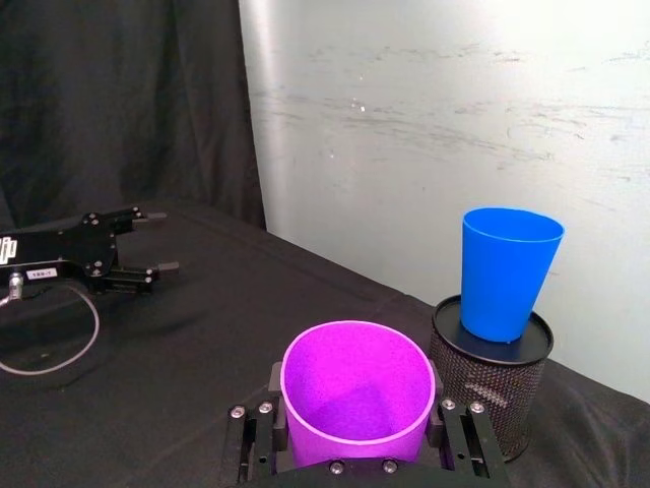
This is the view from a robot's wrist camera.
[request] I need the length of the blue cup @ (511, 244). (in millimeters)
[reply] 95
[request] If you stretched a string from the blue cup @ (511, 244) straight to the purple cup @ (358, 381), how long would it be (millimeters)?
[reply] 136
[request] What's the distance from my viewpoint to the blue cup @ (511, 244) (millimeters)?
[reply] 240
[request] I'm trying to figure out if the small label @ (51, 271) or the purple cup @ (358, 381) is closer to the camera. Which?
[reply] purple cup
